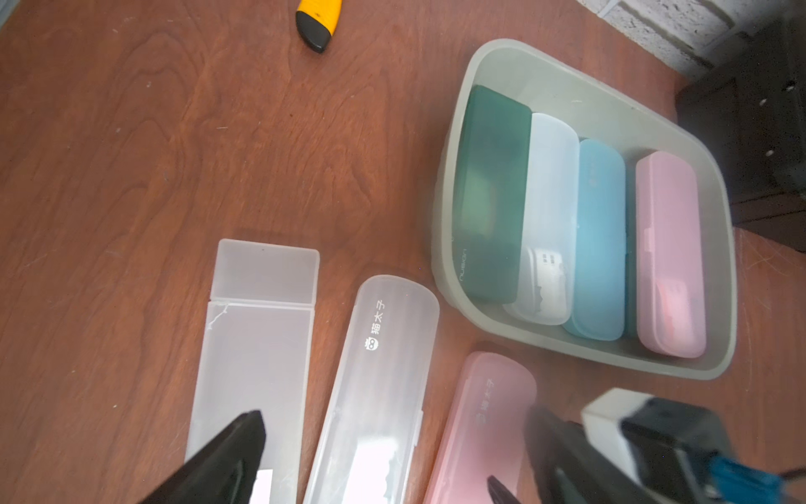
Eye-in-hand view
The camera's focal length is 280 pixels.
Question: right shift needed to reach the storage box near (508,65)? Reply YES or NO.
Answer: YES

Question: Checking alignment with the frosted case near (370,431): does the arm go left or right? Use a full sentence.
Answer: In this image, the frosted case near (370,431) sits on the gripper's left.

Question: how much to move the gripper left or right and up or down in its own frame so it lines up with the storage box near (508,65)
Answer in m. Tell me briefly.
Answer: Go 0.109 metres right and 0.121 metres up.

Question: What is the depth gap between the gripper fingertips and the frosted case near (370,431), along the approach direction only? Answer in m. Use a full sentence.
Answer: For the fingertips to be even with the frosted case near (370,431), the arm must advance 0.080 metres.

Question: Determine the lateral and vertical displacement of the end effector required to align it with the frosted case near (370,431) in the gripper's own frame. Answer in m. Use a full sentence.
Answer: It's 0.022 metres left and 0.130 metres down in the gripper's frame.

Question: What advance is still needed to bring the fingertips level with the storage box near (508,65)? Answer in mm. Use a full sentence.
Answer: The forward distance from the fingertips along the tool axis to the storage box near (508,65) is 267 millimetres.

